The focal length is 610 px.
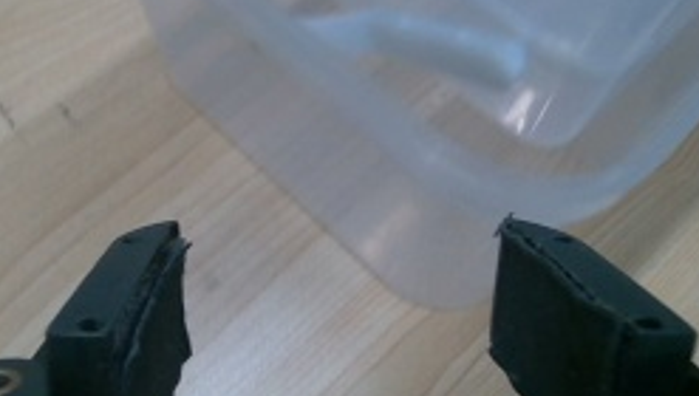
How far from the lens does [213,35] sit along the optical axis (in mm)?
200

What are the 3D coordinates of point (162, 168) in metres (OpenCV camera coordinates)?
(-0.075, -0.012, 0.240)

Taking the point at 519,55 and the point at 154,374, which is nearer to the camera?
the point at 154,374

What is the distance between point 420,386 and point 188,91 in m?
0.146

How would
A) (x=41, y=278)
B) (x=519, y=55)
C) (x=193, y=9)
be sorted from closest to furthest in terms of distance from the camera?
1. (x=193, y=9)
2. (x=41, y=278)
3. (x=519, y=55)

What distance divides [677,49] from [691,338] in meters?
0.245

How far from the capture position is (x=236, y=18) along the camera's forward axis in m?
0.162

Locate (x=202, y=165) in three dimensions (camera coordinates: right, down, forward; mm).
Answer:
(-59, -13, 242)

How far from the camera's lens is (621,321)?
0.245 feet

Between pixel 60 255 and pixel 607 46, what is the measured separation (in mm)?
242

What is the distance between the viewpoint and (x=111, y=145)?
243 mm

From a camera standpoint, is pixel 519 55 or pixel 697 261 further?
pixel 519 55

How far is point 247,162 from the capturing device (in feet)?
0.803

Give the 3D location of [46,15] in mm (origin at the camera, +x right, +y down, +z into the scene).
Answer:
(-139, -84, 270)

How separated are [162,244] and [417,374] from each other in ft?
0.469

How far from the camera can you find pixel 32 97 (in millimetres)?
250

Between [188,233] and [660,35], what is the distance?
219 mm

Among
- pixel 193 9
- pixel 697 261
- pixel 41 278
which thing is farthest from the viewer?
pixel 697 261

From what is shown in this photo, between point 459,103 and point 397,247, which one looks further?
point 459,103

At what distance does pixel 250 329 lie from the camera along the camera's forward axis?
21.5cm

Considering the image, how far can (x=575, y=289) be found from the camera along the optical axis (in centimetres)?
8.3

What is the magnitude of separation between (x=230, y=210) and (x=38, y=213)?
0.076 meters

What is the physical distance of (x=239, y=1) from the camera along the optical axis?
161 millimetres
